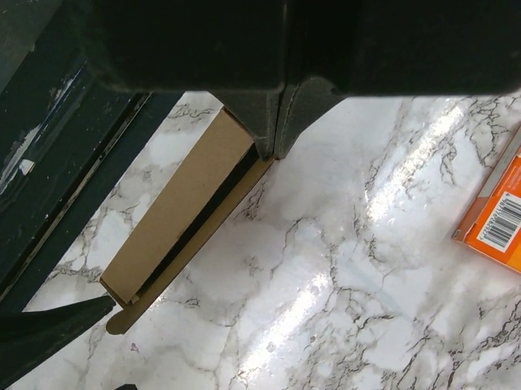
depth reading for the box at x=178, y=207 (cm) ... 16.5
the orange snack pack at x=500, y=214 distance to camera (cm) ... 20.1
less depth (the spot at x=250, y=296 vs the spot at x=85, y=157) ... spot at x=250, y=296
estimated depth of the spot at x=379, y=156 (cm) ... 24.2
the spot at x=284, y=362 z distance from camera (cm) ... 24.9
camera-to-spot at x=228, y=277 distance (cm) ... 26.2
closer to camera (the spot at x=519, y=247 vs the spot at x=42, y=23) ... spot at x=519, y=247
